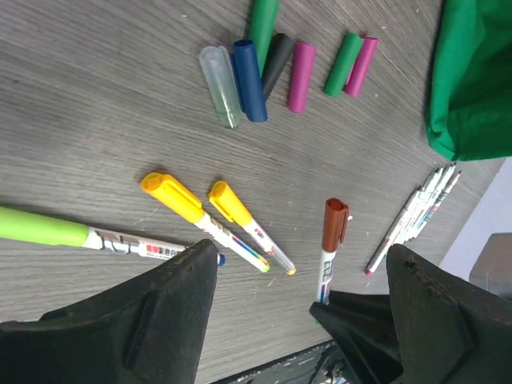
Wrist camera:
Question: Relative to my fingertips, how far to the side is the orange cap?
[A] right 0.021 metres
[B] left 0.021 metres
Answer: A

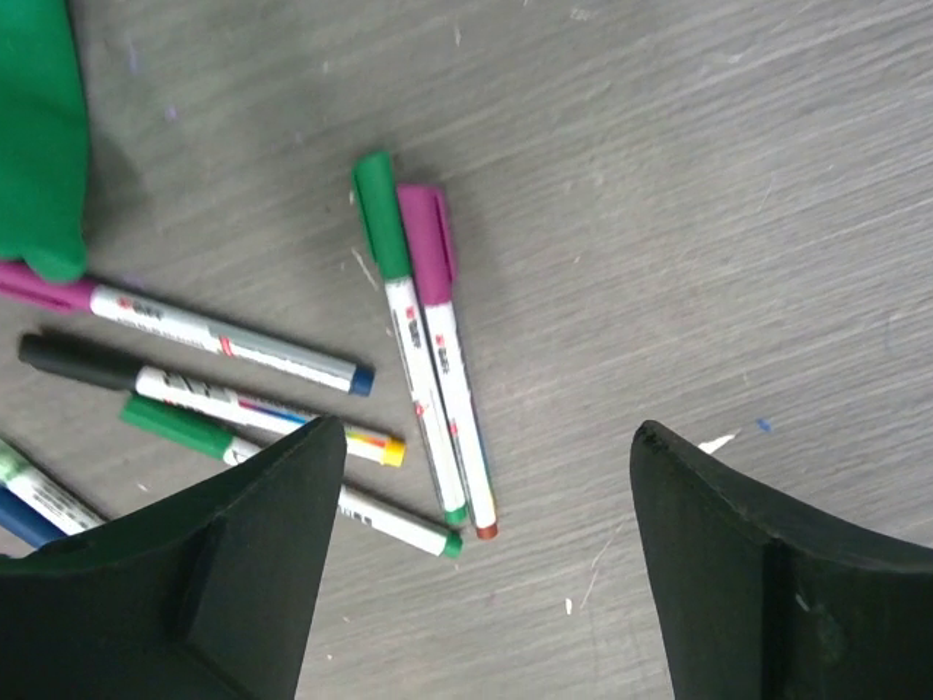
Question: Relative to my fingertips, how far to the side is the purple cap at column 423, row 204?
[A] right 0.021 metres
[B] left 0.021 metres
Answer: B

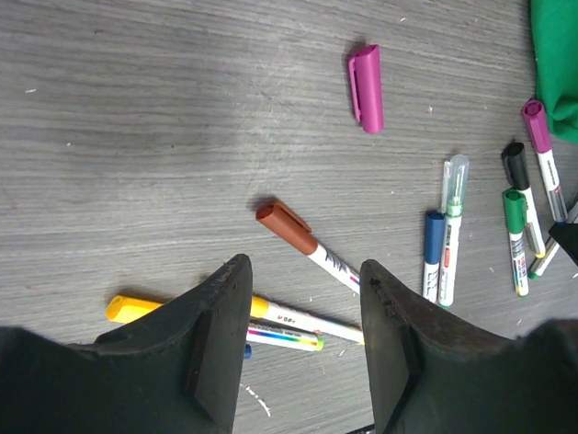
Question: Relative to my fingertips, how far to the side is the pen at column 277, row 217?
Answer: Left 0.014 metres.

